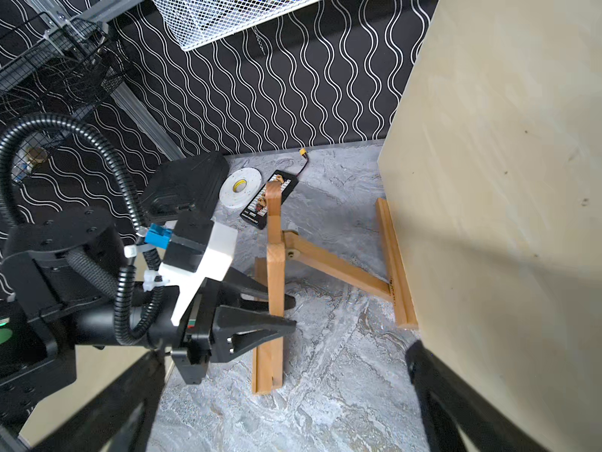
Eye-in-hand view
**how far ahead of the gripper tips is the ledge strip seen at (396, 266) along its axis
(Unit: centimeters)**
22.7 centimeters

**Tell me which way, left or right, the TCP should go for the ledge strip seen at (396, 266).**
Right

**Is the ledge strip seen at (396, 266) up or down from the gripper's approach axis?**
Down

